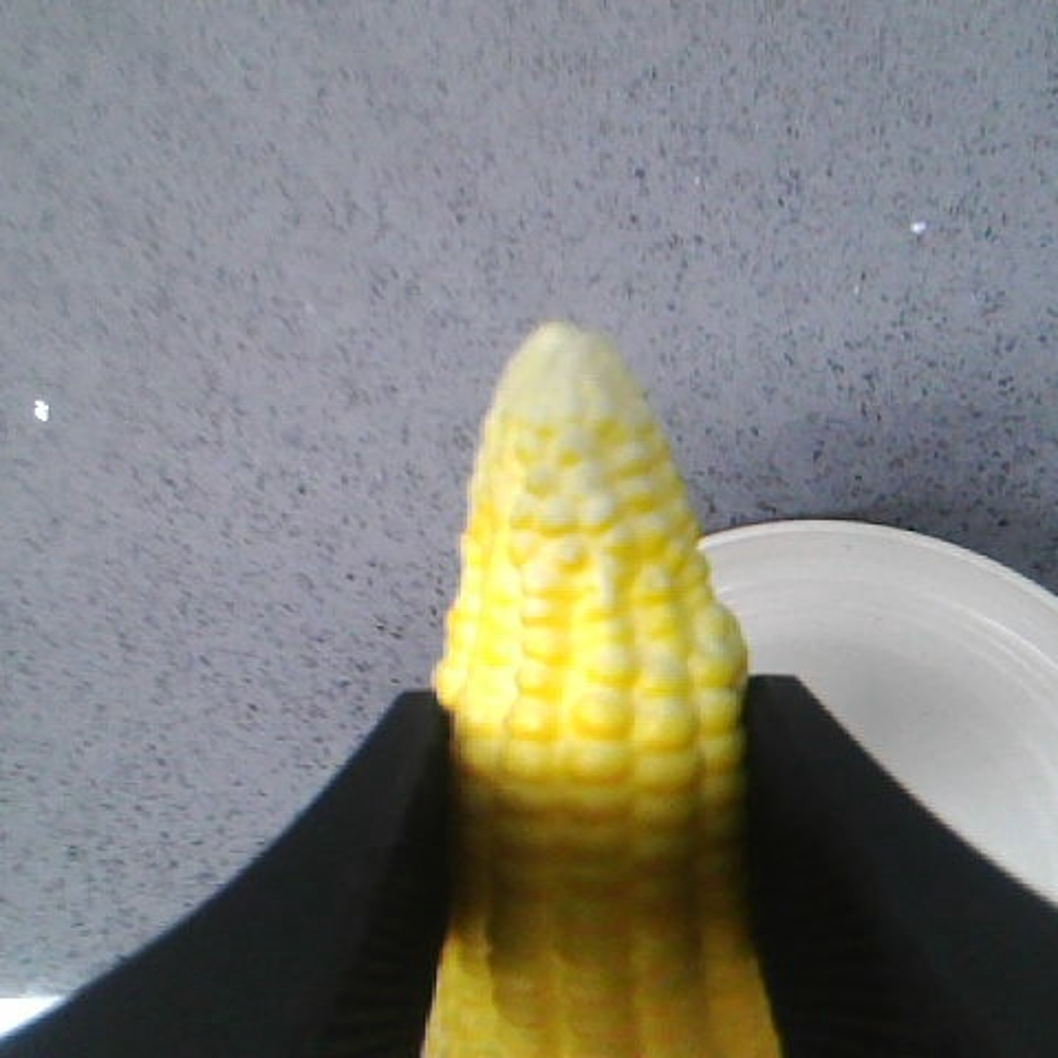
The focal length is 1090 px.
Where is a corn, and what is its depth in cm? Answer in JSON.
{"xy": [589, 673], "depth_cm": 10.3}
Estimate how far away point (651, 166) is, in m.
0.38
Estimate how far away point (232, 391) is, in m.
0.39
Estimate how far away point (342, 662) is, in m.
0.36
